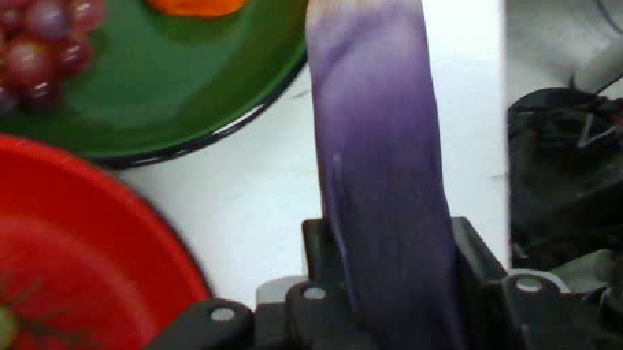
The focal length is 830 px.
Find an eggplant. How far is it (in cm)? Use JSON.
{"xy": [375, 118], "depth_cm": 17.3}
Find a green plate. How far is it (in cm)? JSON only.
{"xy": [171, 84], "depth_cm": 39.8}
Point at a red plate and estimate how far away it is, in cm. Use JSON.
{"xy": [51, 231], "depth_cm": 37.1}
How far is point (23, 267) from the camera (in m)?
0.371
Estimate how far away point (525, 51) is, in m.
1.041
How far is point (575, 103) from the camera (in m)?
0.854
